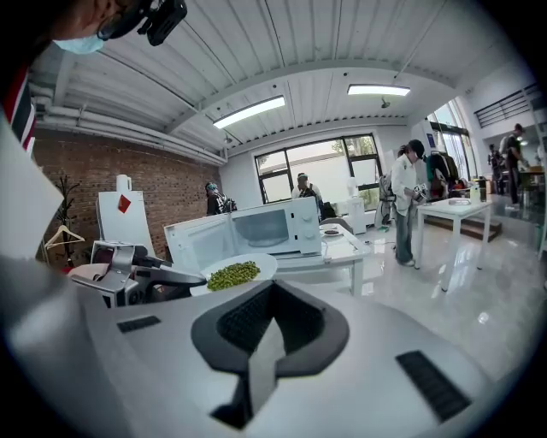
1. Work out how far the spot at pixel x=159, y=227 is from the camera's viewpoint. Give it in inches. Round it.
66 inches
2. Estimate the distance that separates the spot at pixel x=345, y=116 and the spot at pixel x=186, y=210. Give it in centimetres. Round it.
422 centimetres
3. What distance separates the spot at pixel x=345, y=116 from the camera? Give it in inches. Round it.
99 inches
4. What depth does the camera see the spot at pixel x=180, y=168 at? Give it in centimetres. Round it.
223 centimetres
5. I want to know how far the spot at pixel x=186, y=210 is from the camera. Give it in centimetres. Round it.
229 centimetres
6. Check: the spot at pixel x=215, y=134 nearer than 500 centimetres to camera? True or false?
True
